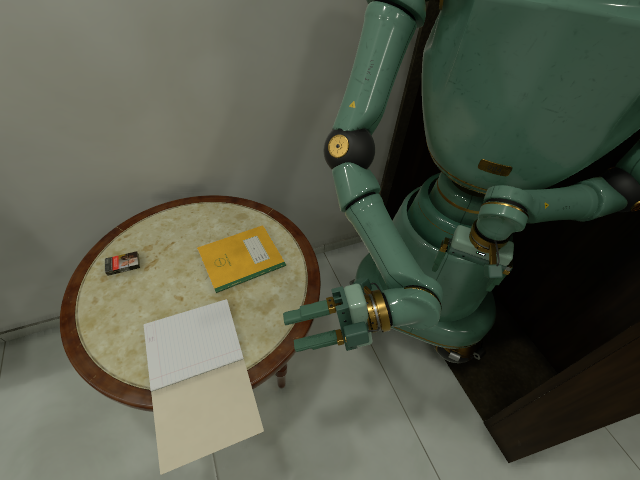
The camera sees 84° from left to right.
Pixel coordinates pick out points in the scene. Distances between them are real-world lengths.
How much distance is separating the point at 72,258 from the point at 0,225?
20.5 cm

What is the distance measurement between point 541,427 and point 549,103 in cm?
81.1

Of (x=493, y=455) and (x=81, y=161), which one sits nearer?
(x=81, y=161)

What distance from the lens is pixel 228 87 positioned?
0.905m

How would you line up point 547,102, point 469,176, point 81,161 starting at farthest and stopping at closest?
point 81,161 → point 469,176 → point 547,102

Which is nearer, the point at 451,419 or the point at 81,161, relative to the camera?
the point at 81,161

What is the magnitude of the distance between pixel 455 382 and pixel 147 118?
1.252 m

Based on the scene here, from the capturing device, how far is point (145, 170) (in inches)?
38.81

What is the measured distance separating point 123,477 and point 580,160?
136.2cm

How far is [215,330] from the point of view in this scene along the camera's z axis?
2.566ft

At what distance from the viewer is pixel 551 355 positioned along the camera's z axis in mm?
1284

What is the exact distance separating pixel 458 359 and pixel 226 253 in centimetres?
81.4

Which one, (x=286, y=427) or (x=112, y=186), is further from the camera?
(x=286, y=427)

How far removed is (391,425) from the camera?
1.143 meters

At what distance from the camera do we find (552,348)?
50.09 inches

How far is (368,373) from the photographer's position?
1247 mm

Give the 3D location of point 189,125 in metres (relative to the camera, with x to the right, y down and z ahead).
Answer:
(-0.342, -0.300, 0.939)

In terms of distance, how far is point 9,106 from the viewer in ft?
2.493

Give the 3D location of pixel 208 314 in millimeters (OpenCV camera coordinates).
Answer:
(-251, 168, 806)

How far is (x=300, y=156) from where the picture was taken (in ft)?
3.788

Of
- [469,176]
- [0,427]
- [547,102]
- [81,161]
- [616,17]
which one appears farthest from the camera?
[0,427]

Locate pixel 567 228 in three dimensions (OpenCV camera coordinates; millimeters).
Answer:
(764, -36, 1106)

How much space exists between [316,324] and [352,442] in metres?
0.411
